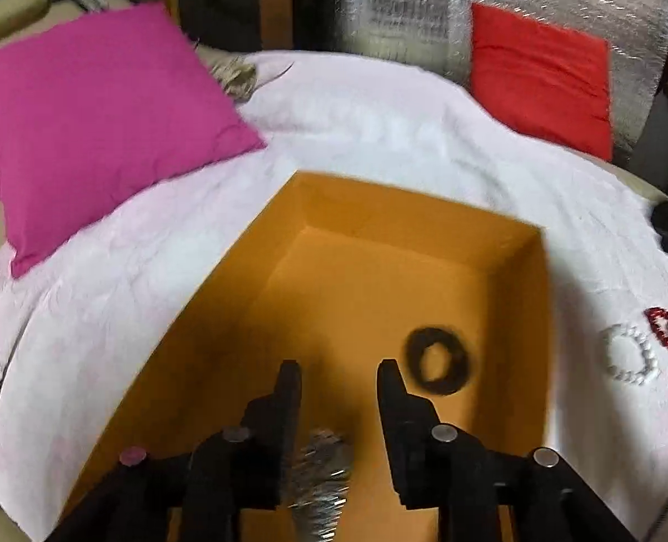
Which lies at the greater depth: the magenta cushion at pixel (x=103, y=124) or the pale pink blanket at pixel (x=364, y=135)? pale pink blanket
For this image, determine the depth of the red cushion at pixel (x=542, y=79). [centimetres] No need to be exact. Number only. 61
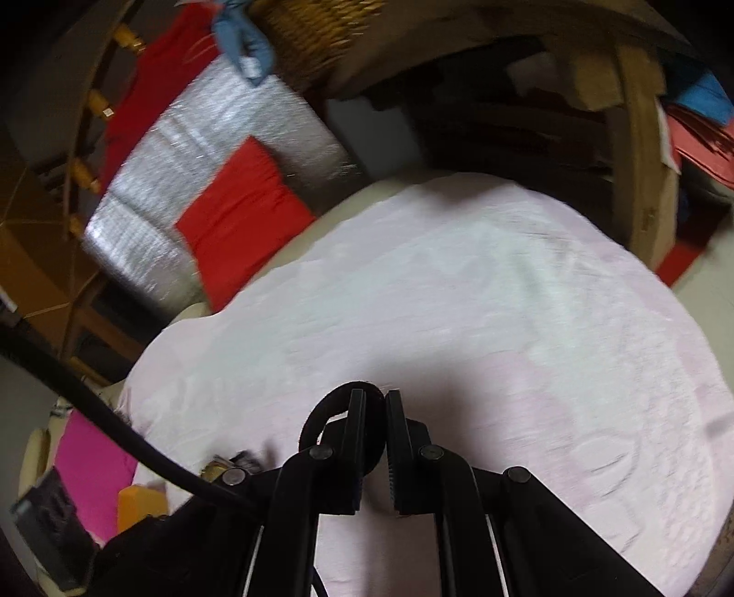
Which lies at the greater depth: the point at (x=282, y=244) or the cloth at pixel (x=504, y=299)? point at (x=282, y=244)
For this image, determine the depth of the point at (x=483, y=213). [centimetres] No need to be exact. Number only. 31
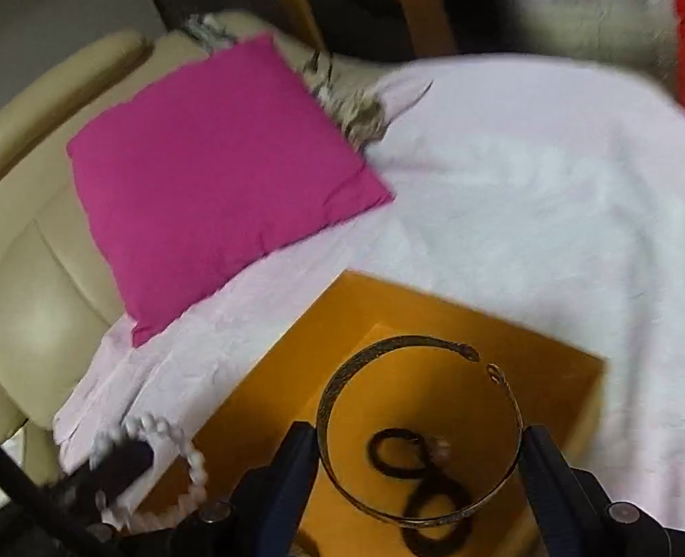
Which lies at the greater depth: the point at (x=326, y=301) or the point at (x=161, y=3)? point at (x=161, y=3)
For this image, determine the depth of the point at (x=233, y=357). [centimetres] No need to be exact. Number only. 39
